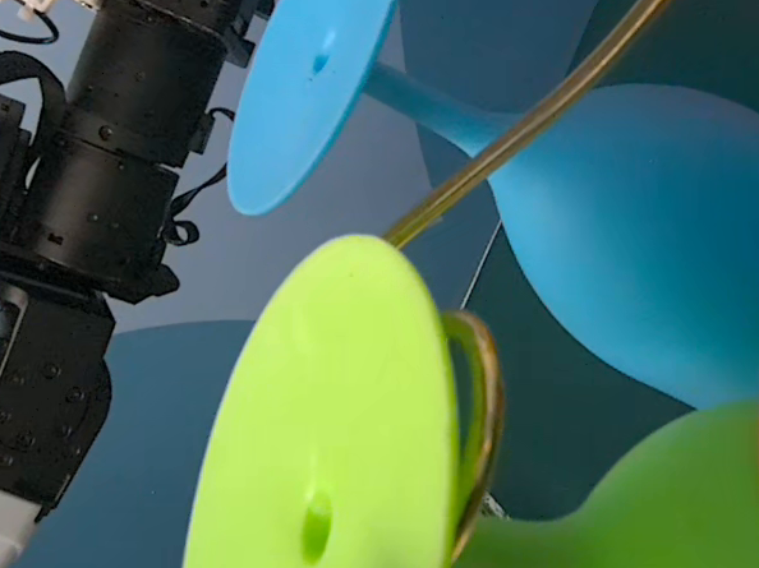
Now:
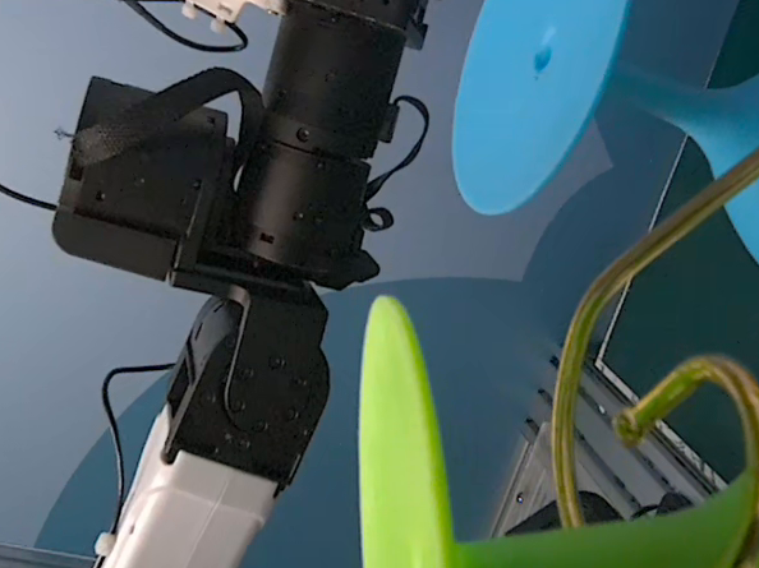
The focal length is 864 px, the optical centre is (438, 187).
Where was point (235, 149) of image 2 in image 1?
[30, 142]
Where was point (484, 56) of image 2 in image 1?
[269, 57]
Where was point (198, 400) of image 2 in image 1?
out of view
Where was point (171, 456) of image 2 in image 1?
out of view
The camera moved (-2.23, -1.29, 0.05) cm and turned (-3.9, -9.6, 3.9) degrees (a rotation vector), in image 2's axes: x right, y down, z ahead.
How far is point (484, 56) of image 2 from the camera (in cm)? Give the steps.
In image 1: (269, 57)
Lens distortion: small, but non-square pixels can throw off triangulation
Depth ≈ 22.7 cm
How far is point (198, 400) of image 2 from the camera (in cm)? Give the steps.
In image 1: out of view, so can't triangulate
Depth ≈ 36.9 cm
